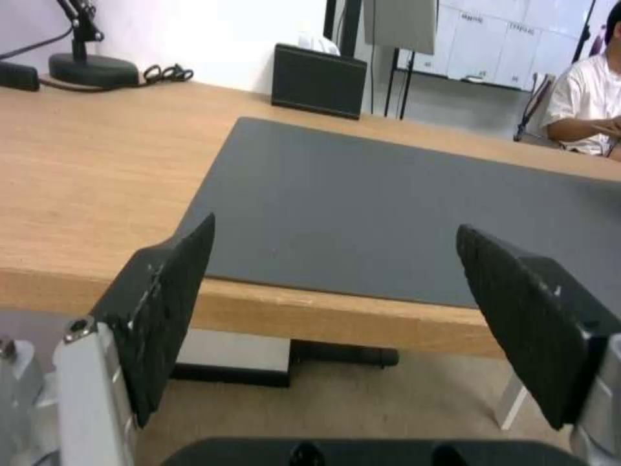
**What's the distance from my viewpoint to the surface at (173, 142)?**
The surface at (173, 142) has a depth from the camera of 42.4cm.

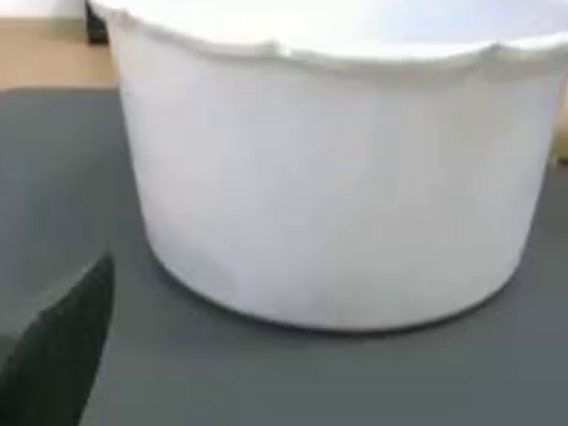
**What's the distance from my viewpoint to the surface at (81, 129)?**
The surface at (81, 129) has a depth from the camera of 51.5cm.

